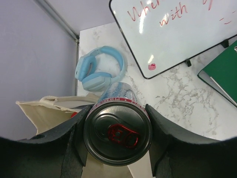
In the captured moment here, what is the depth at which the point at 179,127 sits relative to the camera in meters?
0.088

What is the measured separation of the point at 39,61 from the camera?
0.529 meters

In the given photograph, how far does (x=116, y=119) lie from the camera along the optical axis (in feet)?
0.350

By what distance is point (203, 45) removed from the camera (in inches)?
20.05

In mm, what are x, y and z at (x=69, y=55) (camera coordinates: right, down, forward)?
(-255, -172, 722)

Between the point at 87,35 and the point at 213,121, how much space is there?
653 mm

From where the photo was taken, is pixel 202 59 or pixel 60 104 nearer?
pixel 60 104

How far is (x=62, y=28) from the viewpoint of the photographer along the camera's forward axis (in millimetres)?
685

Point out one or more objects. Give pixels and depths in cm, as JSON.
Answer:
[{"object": "beverage", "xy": [117, 138], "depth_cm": 10.6}, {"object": "canvas bag", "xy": [45, 111], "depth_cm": 34.5}]

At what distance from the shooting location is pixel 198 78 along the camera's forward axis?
0.522 metres

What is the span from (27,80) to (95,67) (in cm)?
26.7

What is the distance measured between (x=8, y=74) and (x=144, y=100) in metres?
0.446

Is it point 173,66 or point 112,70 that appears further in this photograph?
point 112,70

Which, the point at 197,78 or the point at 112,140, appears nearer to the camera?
the point at 112,140

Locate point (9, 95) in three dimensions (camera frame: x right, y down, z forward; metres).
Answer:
(-0.317, 0.017, 0.408)

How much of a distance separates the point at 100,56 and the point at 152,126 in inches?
23.54

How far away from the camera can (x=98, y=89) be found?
1.842ft

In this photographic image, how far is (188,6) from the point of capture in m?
0.444
